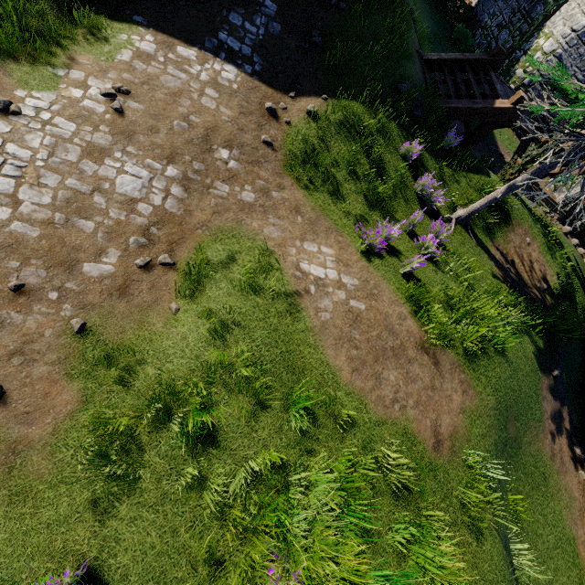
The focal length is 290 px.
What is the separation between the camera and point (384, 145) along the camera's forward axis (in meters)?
8.26

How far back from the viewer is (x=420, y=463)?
4.91 m

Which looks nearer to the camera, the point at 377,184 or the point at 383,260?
the point at 383,260

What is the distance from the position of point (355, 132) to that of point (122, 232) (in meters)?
6.40

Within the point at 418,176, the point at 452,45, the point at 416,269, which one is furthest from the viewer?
the point at 452,45

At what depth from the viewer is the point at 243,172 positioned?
6480mm

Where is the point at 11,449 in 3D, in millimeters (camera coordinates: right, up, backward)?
(-3339, -1862, -3475)

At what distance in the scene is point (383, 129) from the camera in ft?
27.3

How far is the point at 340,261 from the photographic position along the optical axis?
6.34 metres

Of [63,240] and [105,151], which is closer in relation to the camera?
[63,240]

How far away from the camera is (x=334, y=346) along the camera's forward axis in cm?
512

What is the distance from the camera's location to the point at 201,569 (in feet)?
11.6

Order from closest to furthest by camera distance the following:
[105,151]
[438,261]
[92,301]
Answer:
1. [92,301]
2. [105,151]
3. [438,261]

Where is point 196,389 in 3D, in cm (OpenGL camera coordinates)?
(-132, -134, -404)

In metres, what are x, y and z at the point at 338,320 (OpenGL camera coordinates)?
(0.86, -0.52, -5.46)

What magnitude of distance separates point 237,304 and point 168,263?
1.45 m

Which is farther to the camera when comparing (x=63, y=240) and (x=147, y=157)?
(x=147, y=157)

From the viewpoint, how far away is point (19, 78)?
5137 millimetres

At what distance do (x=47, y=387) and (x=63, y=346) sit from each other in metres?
0.54

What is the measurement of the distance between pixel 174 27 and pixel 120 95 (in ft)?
8.33

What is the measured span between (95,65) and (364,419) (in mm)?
8361

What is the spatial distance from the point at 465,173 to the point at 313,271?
7.59 meters

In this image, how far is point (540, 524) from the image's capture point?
7008 mm
